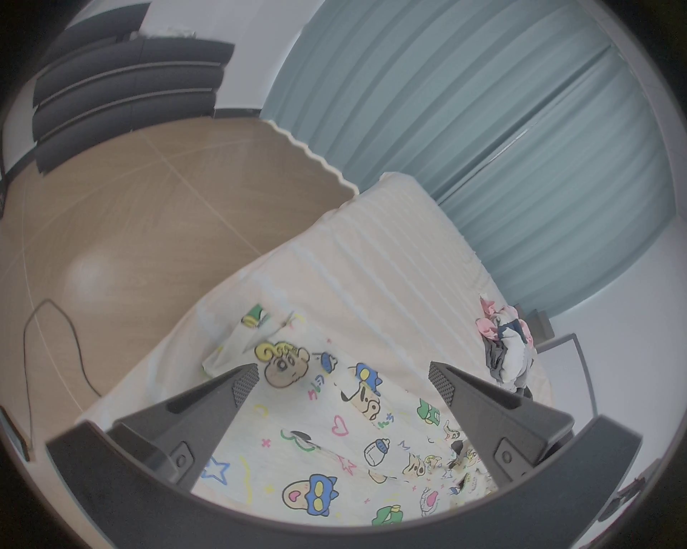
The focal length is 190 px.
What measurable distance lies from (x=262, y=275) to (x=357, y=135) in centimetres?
141.3

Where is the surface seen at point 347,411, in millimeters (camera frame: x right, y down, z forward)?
(4, 133, 156)

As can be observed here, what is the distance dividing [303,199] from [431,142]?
3.048 feet

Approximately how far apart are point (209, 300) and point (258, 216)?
0.717 meters

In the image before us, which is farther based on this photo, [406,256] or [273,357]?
[406,256]

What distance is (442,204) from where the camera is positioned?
3.942ft

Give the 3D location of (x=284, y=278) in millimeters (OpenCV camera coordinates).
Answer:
(-72, 5, 225)

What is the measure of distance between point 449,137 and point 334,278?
51.80 inches

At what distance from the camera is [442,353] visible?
0.323 meters

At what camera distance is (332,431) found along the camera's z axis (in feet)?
0.451

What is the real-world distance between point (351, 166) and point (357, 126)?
0.998 ft

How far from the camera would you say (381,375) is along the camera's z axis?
0.216m

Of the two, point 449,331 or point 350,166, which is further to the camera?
point 350,166

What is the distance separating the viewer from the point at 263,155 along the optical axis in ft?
3.399

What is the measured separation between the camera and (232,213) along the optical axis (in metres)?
0.708

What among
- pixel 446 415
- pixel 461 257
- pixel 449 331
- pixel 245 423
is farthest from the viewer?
pixel 461 257

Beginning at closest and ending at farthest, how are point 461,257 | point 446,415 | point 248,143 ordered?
point 446,415
point 461,257
point 248,143

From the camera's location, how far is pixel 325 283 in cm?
25.5

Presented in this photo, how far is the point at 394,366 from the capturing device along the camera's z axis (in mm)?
244

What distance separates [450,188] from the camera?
111.4cm

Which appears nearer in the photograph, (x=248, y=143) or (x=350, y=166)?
(x=248, y=143)

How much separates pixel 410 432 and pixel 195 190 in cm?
103.5

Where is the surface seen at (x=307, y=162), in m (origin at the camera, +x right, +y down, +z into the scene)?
(-0.274, -0.864, 1.284)
